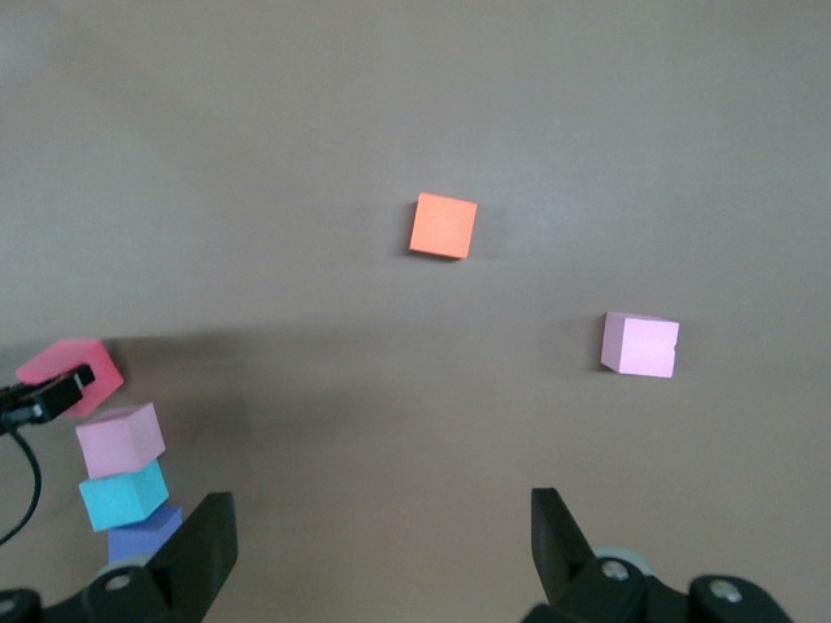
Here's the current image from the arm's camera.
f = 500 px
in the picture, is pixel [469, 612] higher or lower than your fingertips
lower

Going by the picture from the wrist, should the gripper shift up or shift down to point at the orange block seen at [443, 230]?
up

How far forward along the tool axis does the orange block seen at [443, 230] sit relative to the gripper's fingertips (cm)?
38.5

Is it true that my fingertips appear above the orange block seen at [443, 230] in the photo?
no

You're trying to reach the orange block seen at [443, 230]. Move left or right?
right

